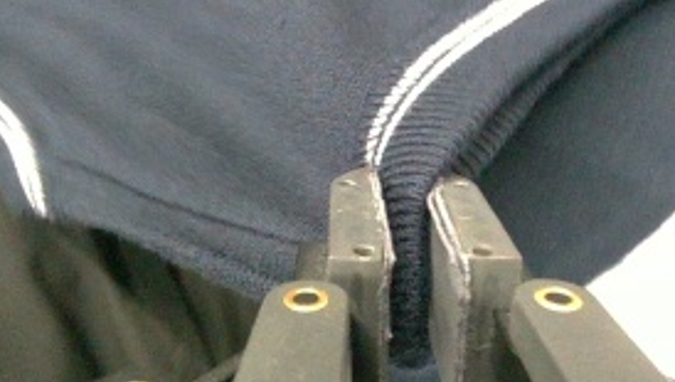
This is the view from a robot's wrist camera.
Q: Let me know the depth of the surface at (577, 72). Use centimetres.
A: Approximately 15.5 cm
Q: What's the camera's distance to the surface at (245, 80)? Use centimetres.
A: Approximately 17.2 cm
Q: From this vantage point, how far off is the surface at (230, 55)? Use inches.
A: Approximately 7.0 in
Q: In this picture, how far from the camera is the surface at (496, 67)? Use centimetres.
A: Approximately 11.4 cm
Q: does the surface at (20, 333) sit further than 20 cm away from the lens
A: Yes
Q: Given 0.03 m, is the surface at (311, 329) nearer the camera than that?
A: No
